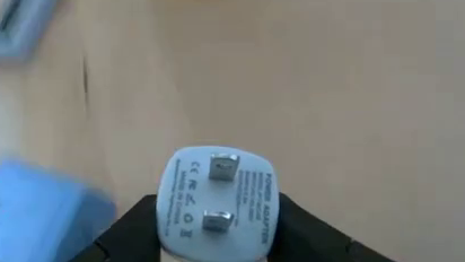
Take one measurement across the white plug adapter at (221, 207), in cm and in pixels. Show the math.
Real span ≈ 3.0 cm
Opposite edges: (157, 203), (279, 211)
Span in the image = √((279 - 157)² + (211 - 203)²) = 122 px
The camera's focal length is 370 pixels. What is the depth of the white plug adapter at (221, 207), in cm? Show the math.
Depth = focal length × real span / span in the image = 370 × 3.0 / 122 = 9.1 cm
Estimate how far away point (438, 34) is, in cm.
14.8
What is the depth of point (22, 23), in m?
0.232
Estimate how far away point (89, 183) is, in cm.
17.9
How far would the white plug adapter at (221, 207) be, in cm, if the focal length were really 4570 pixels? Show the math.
Depth = focal length × real span / span in the image = 4570 × 3.0 / 122 = 112.4 cm
